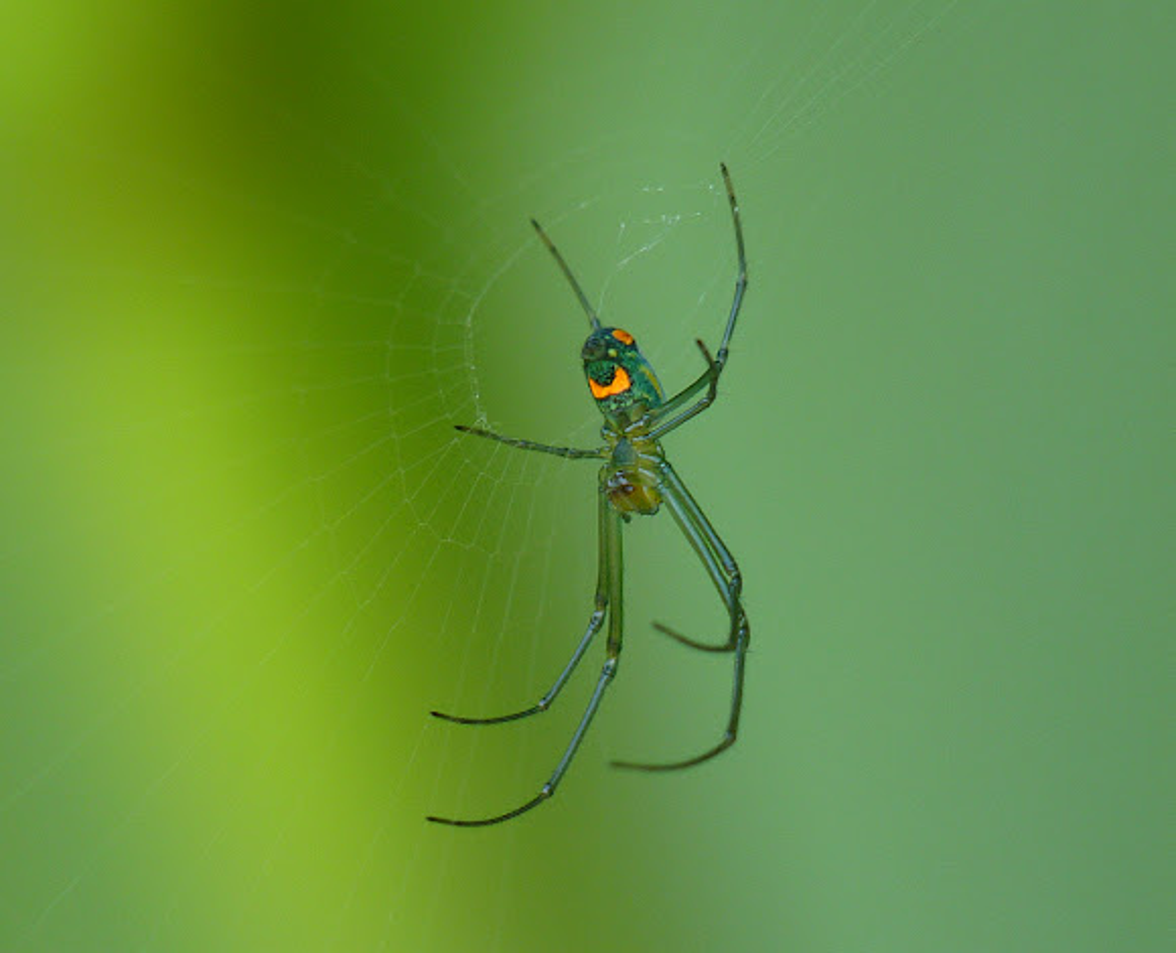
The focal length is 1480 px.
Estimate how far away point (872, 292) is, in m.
0.043
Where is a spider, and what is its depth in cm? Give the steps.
Pixel: (635, 493)
Edges: (617, 761), (720, 165)
Apparent size = √((720 − 617)² + (761 − 165)²) = 605 px
True size ≈ 2.0 cm
Distance from the camera = focal length × true size / apparent size = 1480 × 2.0 / 605 = 4.9 cm
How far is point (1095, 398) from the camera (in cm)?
4.2
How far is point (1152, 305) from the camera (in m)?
0.041
